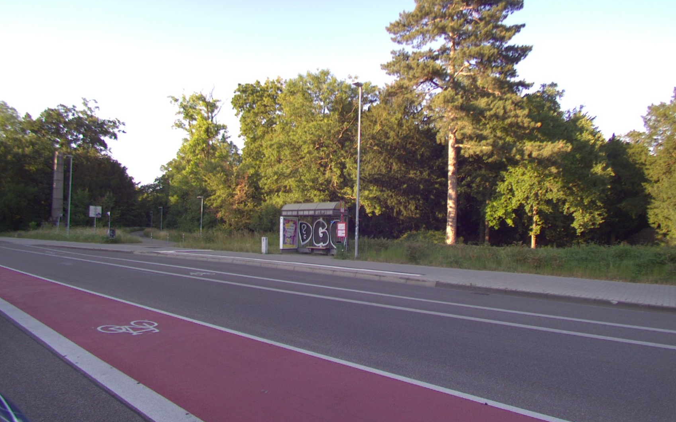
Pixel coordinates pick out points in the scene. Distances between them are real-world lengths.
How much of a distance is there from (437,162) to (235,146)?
33.1 metres

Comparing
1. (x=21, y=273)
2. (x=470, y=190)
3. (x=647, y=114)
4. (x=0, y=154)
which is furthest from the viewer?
(x=0, y=154)

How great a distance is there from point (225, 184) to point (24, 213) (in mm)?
34003

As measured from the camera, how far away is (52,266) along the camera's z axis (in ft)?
49.5

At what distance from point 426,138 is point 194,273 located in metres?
39.0

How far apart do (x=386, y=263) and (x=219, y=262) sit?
311 inches

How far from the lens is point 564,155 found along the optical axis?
3787 cm

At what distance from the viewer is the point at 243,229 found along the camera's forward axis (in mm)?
37654

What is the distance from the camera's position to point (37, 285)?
9.91 meters

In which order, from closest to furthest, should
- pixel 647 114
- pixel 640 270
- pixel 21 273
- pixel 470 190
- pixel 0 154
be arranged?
pixel 21 273 → pixel 640 270 → pixel 647 114 → pixel 470 190 → pixel 0 154

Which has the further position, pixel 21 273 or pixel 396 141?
pixel 396 141

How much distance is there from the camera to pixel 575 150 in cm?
3803

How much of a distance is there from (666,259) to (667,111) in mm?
31808

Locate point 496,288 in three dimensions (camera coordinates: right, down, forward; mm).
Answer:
(4309, 2060, 10957)

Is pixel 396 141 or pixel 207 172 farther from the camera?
pixel 396 141

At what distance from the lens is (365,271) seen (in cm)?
1450

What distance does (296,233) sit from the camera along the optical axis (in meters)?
24.3

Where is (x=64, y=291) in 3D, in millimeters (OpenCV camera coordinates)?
(-6306, 1809, 8984)

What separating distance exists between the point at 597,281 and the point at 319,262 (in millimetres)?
10616

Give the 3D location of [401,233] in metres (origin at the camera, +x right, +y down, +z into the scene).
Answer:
(7.34, 2.53, 46.36)

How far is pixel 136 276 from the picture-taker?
1258cm

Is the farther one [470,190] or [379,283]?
[470,190]

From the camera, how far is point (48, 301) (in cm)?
761
